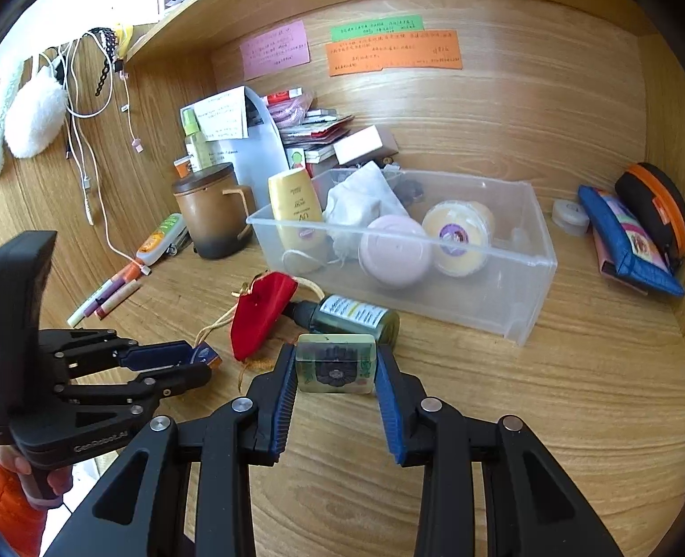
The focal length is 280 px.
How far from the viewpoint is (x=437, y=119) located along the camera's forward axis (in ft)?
1.126

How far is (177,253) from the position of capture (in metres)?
0.389

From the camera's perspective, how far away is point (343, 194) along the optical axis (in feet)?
0.933

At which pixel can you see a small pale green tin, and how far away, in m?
(335, 363), 0.110 m

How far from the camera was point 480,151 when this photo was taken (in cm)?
34.3

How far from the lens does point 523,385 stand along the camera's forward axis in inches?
5.89

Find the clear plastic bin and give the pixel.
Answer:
[529, 266]

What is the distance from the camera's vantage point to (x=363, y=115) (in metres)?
0.386

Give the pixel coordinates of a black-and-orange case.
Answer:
(654, 203)

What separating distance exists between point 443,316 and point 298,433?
0.453ft

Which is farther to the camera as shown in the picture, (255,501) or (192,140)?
(192,140)

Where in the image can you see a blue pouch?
[627, 243]

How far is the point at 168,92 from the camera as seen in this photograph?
34.1 cm

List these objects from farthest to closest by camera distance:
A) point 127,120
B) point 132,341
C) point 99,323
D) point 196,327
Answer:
point 127,120
point 99,323
point 196,327
point 132,341

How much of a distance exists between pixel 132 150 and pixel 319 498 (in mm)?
517

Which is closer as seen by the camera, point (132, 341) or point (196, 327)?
point (132, 341)

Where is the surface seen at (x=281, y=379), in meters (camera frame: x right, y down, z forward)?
(-0.022, 0.036, 0.092)

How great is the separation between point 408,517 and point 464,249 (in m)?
0.159

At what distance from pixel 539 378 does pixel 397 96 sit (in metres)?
0.401

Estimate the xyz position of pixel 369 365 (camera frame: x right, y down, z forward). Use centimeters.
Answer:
(1.1, 3.6, 11.0)

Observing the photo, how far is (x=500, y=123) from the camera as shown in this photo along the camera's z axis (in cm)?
30.2
